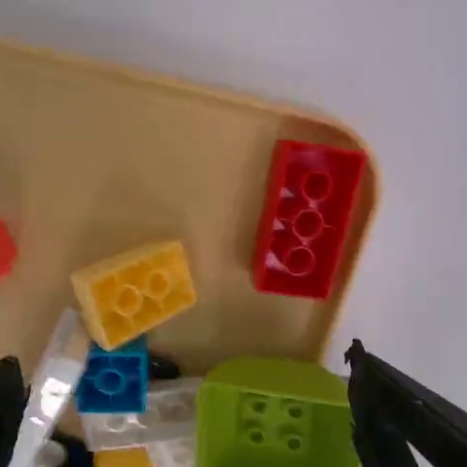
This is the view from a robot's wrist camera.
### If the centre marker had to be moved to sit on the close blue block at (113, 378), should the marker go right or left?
Left.

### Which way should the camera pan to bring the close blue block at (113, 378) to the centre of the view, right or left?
Left.

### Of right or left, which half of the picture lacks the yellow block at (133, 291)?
Right.

